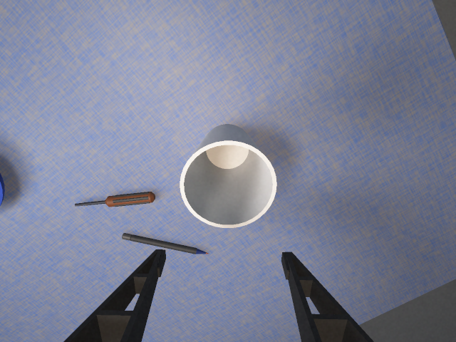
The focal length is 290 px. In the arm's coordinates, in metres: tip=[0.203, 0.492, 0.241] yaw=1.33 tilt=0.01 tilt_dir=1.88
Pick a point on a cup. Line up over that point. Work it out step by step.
Cup: pixel (228, 179)
Where the gripper would land: (224, 153)
Offset right in the picture: about 0.005 m
Offset up in the picture: about -0.019 m
Picture right, in the arm's axes = (cos(yaw), sin(yaw)) = (cos(1.33), sin(1.33)) = (0.238, 0.971)
Picture up, in the arm's axes = (-sin(yaw), cos(yaw)) = (-0.971, 0.238)
Move = offset right * picture right + offset up * picture up = 0.005 * (0.238, 0.971) + (-0.019) * (-0.971, 0.238) = (0.020, 0.000) m
New position = tip + move = (0.203, 0.492) + (0.020, 0.000) = (0.223, 0.492) m
Length of the move = sqrt(0.020^2 + 0.000^2) = 0.02000 m
Already lined up (within 0.02 m)? 0.02000 >= 0.02, so no
